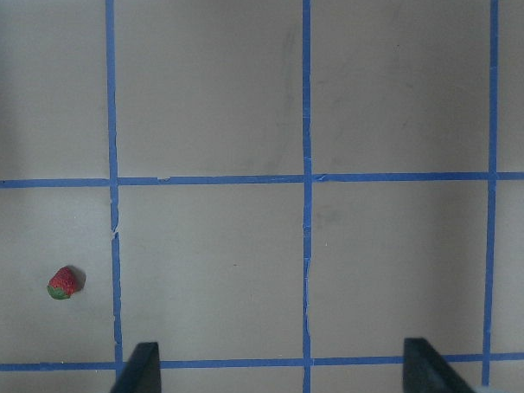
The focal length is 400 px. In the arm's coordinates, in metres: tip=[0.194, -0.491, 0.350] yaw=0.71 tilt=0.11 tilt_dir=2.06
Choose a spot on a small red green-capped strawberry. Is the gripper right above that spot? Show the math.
Small red green-capped strawberry: pixel (63, 284)
Going straight down, the gripper lands at: (254, 251)
Error right in the image ≈ -0.234 m
Error up in the image ≈ -0.031 m
Image right, in the arm's axes = (cos(yaw), sin(yaw)) = (cos(0.71), sin(0.71)) = (0.758, 0.652)
Image up, in the arm's axes = (-sin(yaw), cos(yaw)) = (-0.652, 0.758)
Move = error right × image right + error up × image up = -0.234 × (0.758, 0.652) + (-0.031) × (-0.652, 0.758) = (-0.157, -0.176) m
Target = tip + move = (0.194, -0.491) + (-0.157, -0.176) = (0.037, -0.667) m
Length of the move = √((-0.157)² + (-0.176)²) = 0.236 m
Lined up (within 0.02 m)? 0.236 ≥ 0.02, so no
